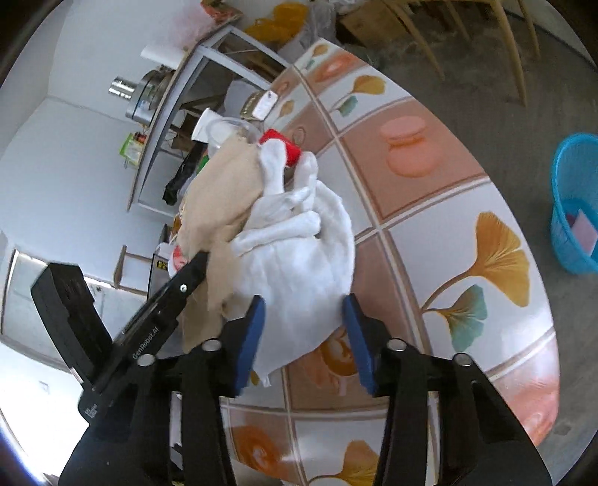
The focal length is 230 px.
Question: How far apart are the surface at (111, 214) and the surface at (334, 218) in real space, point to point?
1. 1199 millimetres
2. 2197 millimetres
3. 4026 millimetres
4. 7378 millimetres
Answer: 2. 2197 millimetres

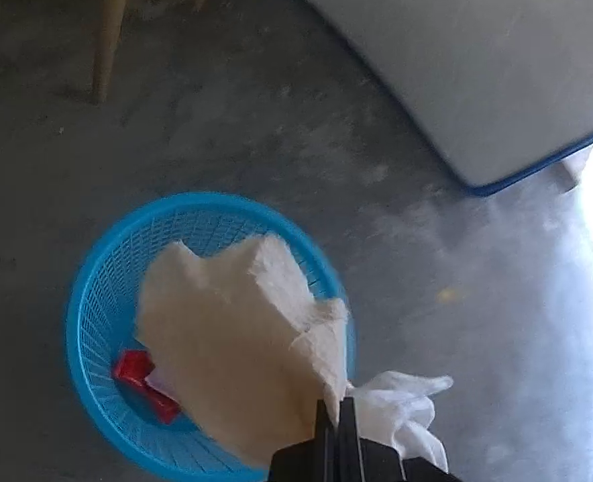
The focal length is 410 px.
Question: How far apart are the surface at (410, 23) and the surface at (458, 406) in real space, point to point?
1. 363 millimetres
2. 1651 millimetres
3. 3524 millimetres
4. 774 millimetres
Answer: 4. 774 millimetres

